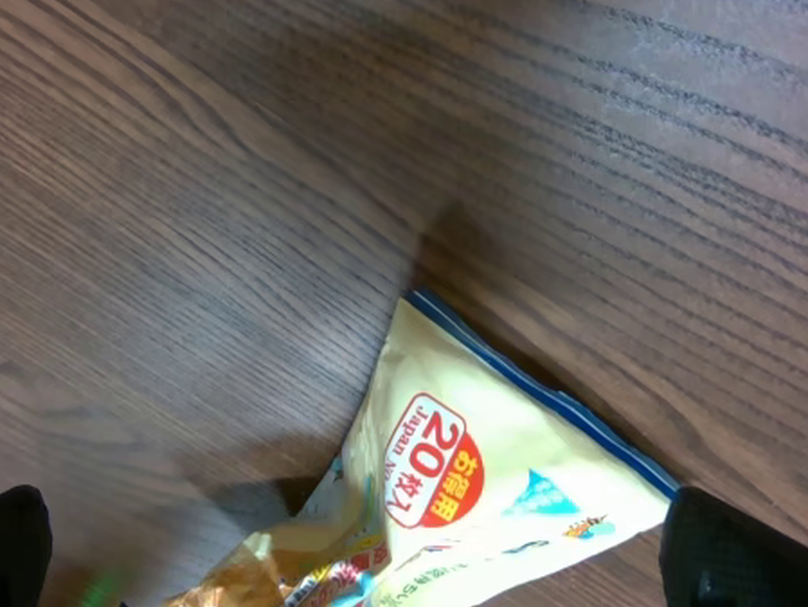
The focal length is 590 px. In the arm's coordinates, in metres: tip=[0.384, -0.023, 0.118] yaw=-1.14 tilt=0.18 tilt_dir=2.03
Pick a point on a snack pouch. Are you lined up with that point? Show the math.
Snack pouch: at (483, 485)
Going straight down, the gripper lands at: (405, 256)
Offset right in the picture ~ 0.032 m
Offset up in the picture ~ -0.059 m
Picture right, in the arm's axes = (cos(yaw), sin(yaw)) = (cos(-1.14), sin(-1.14)) = (0.418, -0.909)
Picture up, in the arm's axes = (-sin(yaw), cos(yaw)) = (0.909, 0.418)
Move = offset right * picture right + offset up * picture up = 0.032 * (0.418, -0.909) + (-0.059) * (0.909, 0.418) = (-0.040, -0.054) m
New position = tip + move = (0.384, -0.023) + (-0.040, -0.054) = (0.344, -0.077) m
Length of the move = sqrt((-0.040)**2 + (-0.054)**2) = 0.067 m
Lined up (within 0.02 m)? 0.067 >= 0.02, so no
